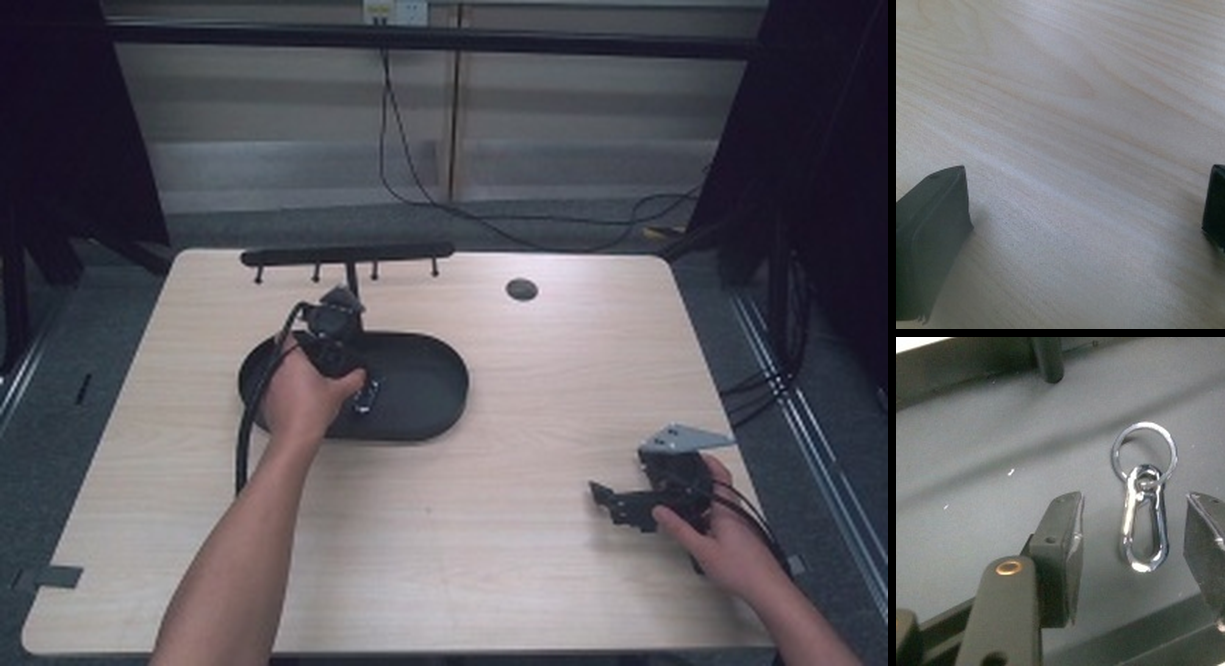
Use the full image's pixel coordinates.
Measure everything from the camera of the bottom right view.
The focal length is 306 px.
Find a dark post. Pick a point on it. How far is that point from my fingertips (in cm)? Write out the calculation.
Where the fingertips would meet: at (1131, 517), depth: about 11.4 cm
Dark post: at (1048, 357), depth: about 13.3 cm
Ahead = object depth - fingertip depth = 13.3 - 11.4 = 1.9 cm
Right of the fingertips: about -3.5 cm
Down from the fingertips: about -6.9 cm
Distance = sqrt(ahead^2 + right^2 + down^2) = sqrt(1.9^2 + (-3.5)^2 + (-6.9)^2) = 8.0 cm
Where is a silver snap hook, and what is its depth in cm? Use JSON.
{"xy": [1142, 536], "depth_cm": 14.6}
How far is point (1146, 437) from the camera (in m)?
0.15
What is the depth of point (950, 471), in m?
0.14
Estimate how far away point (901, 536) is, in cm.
13.6
